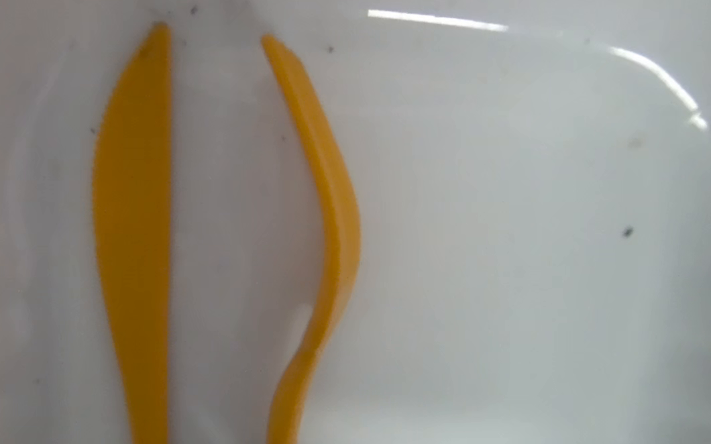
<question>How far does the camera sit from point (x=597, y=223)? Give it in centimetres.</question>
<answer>roughly 9.9 cm</answer>
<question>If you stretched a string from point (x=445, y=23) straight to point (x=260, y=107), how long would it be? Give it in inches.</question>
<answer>roughly 1.3 in</answer>
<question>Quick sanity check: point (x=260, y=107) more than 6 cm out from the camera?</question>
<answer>yep</answer>
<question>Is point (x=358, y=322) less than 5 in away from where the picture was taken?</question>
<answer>yep</answer>
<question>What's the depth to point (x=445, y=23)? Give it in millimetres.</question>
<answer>roughly 87 mm</answer>
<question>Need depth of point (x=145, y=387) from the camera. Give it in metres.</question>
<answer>roughly 0.079 m</answer>
